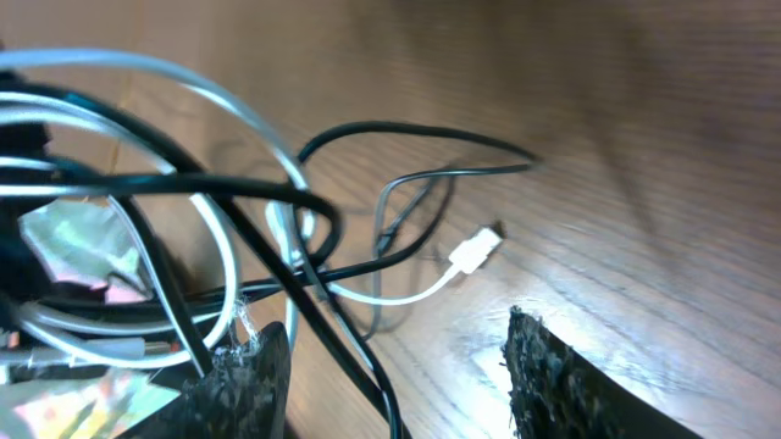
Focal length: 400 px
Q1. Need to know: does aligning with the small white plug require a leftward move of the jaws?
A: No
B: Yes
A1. A

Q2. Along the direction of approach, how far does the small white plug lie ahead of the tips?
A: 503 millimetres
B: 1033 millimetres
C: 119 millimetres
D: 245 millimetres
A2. C

